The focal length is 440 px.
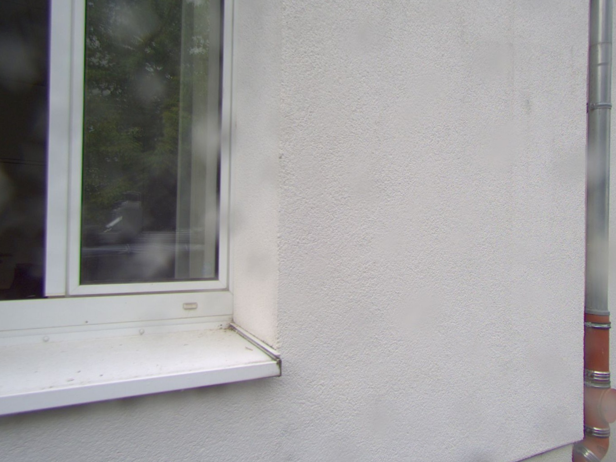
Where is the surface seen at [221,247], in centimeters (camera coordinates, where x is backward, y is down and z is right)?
(-149, 5, -29)

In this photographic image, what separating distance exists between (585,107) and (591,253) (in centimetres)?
70

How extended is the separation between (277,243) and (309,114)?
42 cm

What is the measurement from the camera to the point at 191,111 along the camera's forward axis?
207cm

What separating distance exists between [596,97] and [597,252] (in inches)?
30.2

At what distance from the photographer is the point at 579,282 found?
7.13 ft

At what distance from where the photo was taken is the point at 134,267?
561cm

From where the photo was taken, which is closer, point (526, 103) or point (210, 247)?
point (210, 247)

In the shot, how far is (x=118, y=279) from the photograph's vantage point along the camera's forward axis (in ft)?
18.1

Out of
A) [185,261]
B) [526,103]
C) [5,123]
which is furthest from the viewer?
[5,123]

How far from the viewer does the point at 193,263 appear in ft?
6.59

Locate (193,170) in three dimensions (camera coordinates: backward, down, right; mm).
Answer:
(-2048, -267, -524)

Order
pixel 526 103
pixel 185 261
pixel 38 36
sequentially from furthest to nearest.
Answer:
pixel 185 261 → pixel 526 103 → pixel 38 36

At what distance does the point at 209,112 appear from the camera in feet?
5.70

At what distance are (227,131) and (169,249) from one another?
2.81 feet

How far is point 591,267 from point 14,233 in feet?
19.2

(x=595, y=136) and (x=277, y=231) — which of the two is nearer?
(x=277, y=231)

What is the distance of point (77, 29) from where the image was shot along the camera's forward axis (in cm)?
143

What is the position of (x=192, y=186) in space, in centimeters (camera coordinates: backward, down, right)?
(-203, -19, -52)

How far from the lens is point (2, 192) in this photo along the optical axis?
5.33 meters

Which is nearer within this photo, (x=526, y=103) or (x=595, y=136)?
(x=526, y=103)

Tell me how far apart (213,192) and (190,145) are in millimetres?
451

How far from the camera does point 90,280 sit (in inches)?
226
